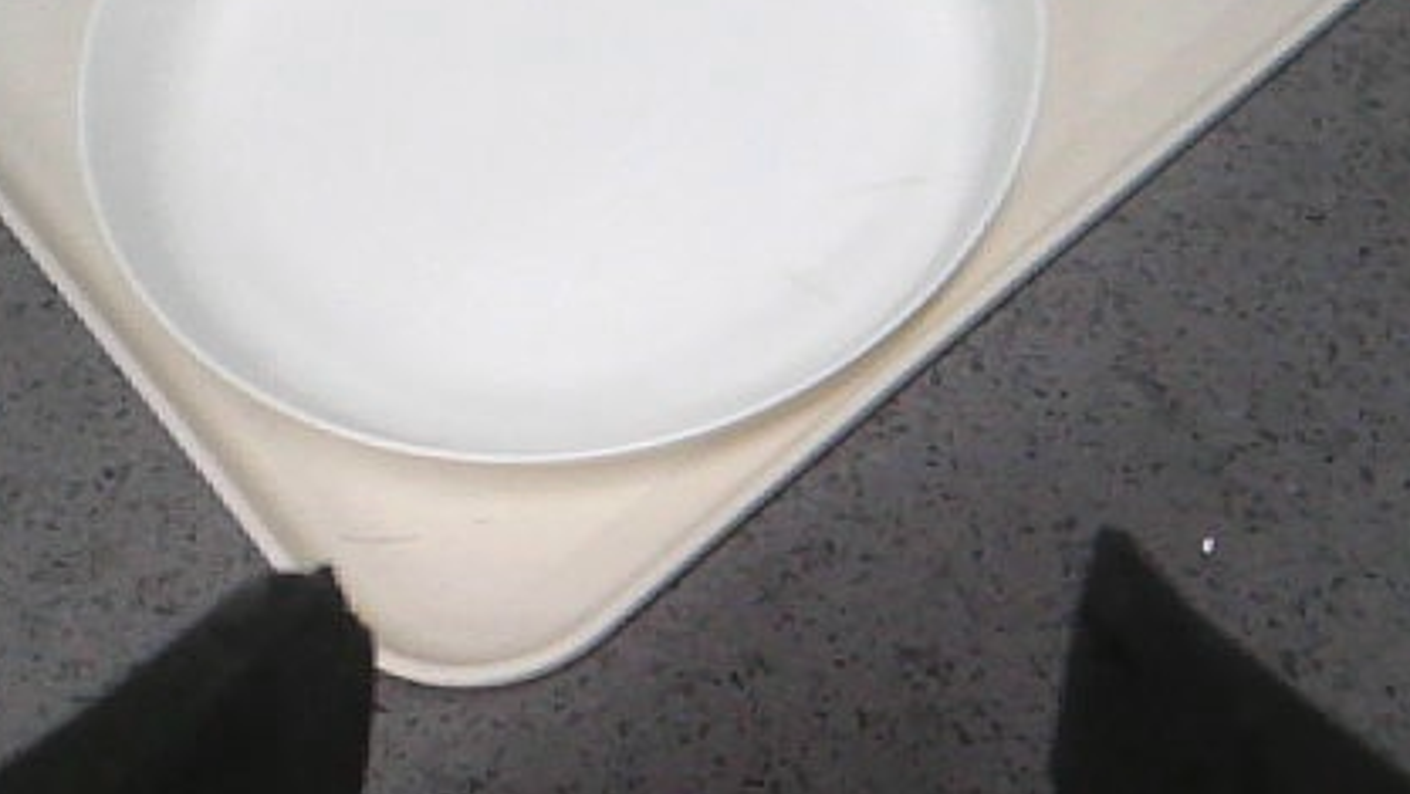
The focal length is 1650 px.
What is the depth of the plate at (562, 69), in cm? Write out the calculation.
True span ≈ 18.4 cm
Edges: (82, 74), (1039, 74)
Span in the image = 1039 − 82 = 957 px
Depth = focal length × true span / span in the image = 1650 × 18.4 / 957 = 31.7 cm
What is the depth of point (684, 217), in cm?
31.5
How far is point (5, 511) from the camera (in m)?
0.300
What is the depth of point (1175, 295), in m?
0.303
